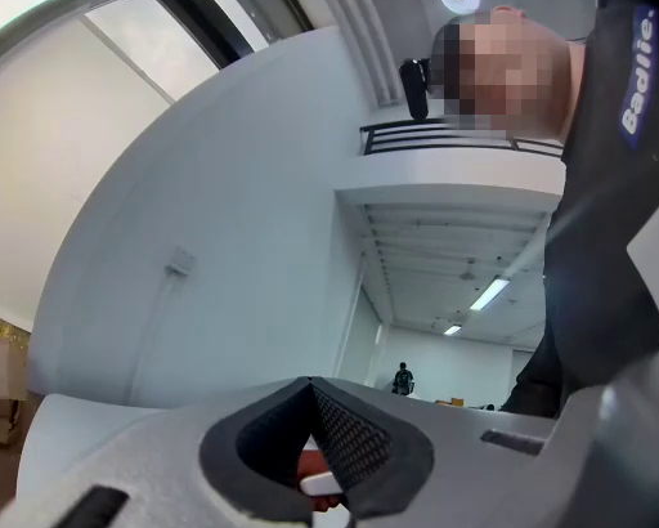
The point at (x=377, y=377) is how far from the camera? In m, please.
around 5.014 meters
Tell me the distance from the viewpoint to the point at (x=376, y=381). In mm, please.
around 4971 millimeters
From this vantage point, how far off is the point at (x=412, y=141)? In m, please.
around 1.954 meters
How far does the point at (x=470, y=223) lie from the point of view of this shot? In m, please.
around 1.811 meters
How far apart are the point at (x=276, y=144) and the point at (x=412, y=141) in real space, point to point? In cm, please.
around 171.7 centimeters
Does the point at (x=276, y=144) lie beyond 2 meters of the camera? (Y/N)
N
